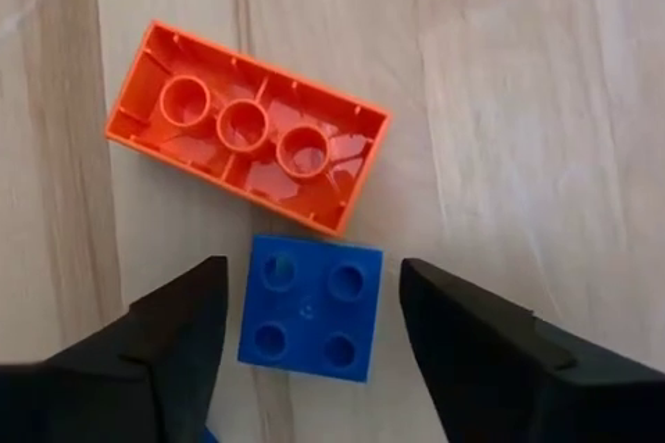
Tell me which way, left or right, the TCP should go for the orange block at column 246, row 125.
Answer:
left
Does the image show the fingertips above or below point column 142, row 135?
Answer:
below
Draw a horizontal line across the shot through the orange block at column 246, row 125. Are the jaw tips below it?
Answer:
yes
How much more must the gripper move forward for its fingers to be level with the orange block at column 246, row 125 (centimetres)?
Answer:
1.7 cm
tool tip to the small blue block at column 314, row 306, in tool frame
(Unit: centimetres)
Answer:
left: 0.2 cm, down: 0.7 cm, back: 0.5 cm
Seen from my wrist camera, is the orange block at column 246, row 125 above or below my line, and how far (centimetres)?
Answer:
up: 3.2 cm
